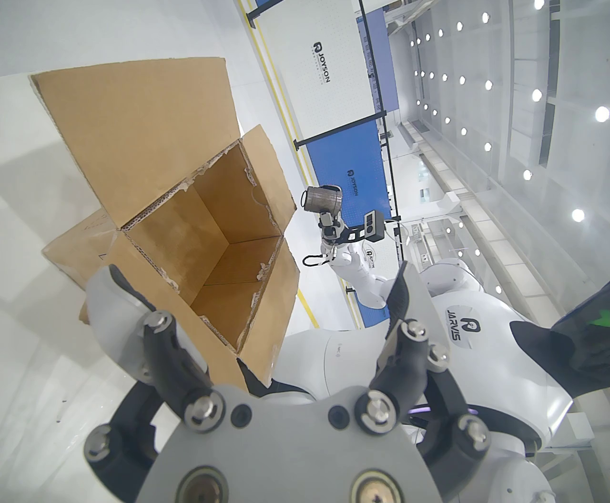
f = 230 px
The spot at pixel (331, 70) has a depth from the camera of 2.3 m.
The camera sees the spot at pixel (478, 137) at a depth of 5.0 m.
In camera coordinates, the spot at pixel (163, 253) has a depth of 0.4 m.
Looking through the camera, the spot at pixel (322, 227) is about 0.5 m away.
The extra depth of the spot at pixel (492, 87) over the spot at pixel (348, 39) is 2.1 m.
